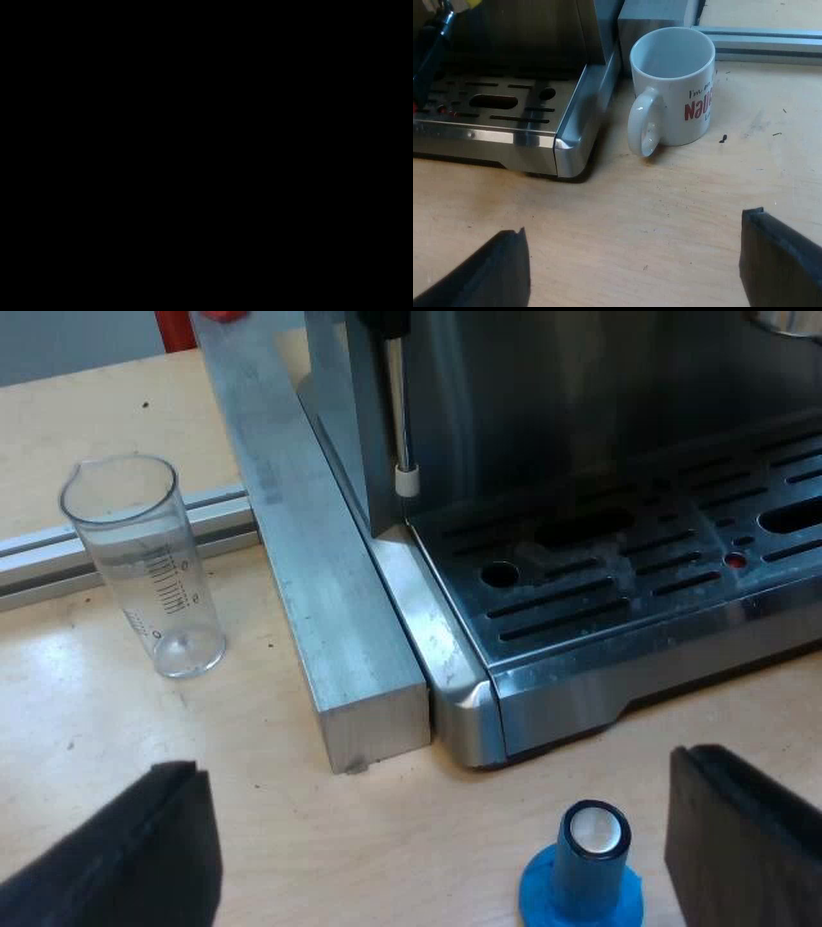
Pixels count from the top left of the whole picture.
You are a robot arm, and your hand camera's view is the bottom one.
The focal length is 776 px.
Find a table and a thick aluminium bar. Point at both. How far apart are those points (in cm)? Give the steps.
Table: pixel (90, 734), depth ≈ 40.5 cm
Thick aluminium bar: pixel (321, 619), depth ≈ 38.0 cm
Gap in the image plane ≈ 13.5 cm
Depth gap = 40.5 - 38.0 = 2.5 cm
Straight-line distance = sqrt(gap in the image plane^2 + depth gap^2) = sqrt(13.5^2 + 2.5^2) = 13.7 cm
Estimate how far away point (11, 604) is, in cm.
46.7
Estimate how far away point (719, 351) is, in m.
0.415
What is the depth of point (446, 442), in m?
0.393
